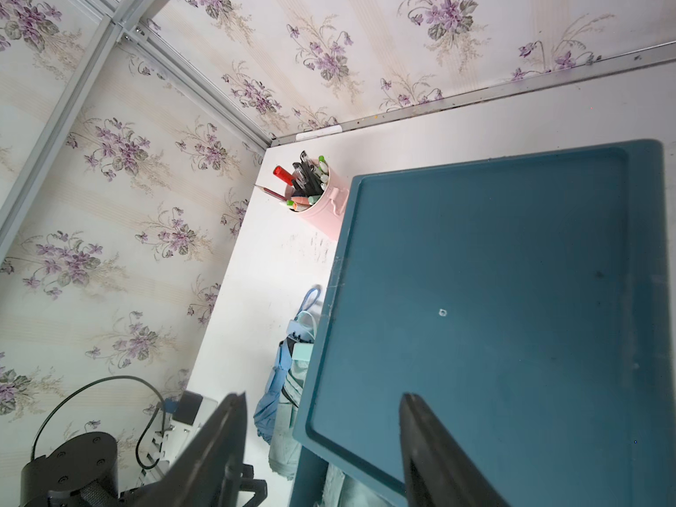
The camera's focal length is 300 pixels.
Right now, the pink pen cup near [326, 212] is 0.402 m from the gripper tips.
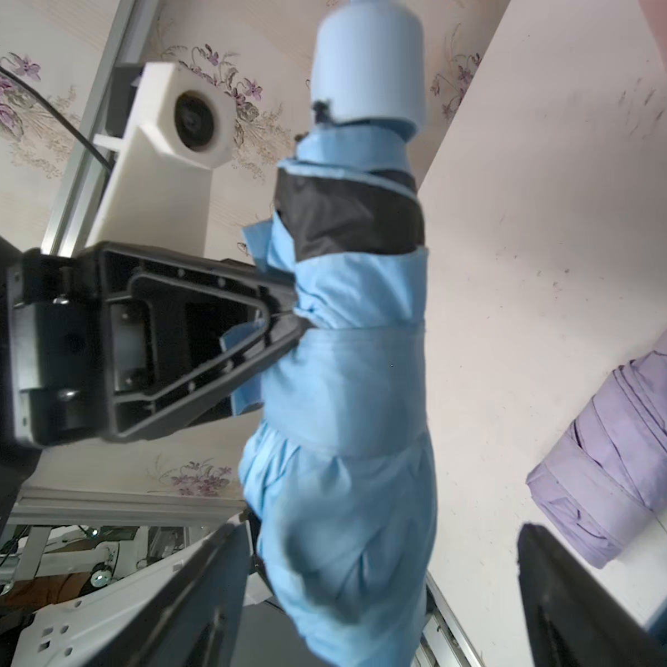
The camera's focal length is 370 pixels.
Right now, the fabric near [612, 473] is 0.217 m from the gripper tips.
